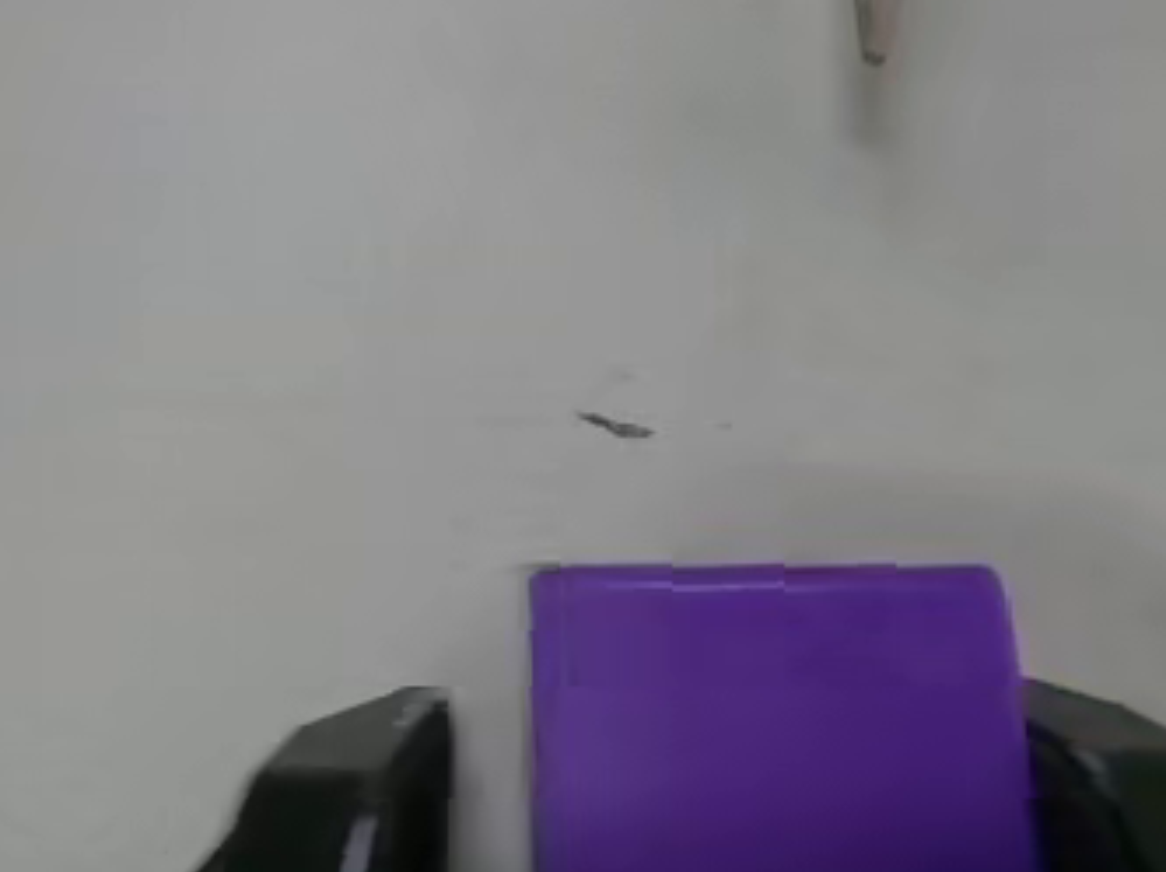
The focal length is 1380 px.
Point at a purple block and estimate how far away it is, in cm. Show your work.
Pixel: (775, 810)
Edge pixels: (533, 817), (1034, 817)
Apparent span = 1034 - 533 = 501 px
Actual span ≈ 2.9 cm
Distance = focal length · actual span / apparent span = 1380 · 2.9 / 501 = 8.0 cm
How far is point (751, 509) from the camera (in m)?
0.110
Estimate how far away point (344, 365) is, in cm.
11.4
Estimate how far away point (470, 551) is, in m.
0.108
